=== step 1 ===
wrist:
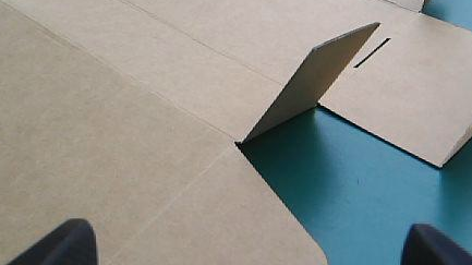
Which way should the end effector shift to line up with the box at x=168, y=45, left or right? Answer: Left.
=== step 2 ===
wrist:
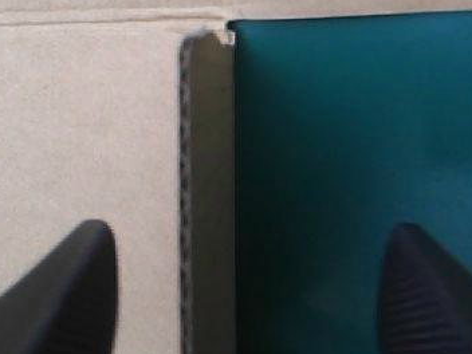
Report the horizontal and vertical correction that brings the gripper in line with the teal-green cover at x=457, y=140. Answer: 4.8 cm to the right / 1.1 cm up.
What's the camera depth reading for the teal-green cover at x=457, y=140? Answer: 15.0 cm.
